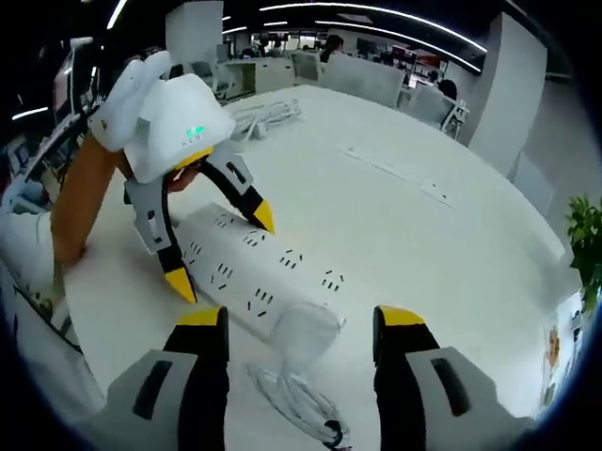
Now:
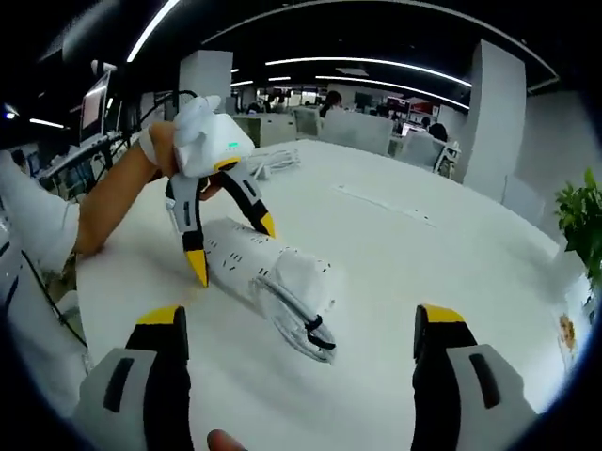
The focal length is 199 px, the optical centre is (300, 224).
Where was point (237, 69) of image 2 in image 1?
[229, 17]
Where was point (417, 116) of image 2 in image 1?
[422, 68]
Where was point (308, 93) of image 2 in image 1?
[307, 37]
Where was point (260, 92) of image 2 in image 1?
[254, 37]
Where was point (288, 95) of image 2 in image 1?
[285, 39]
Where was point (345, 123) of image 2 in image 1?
[349, 71]
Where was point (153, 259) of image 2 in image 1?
[138, 261]
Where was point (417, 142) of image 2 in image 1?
[426, 96]
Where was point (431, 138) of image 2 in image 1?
[441, 95]
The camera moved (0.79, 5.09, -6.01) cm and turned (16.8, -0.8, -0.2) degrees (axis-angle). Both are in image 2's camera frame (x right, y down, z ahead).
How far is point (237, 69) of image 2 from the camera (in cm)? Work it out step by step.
Match in image 1: (229, 17)
Lens distortion: too large to triangulate
Estimated depth ≈ 400.1 cm
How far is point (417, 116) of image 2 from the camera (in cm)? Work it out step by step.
Match in image 1: (422, 68)
Lens distortion: too large to triangulate
Estimated depth ≈ 364.3 cm
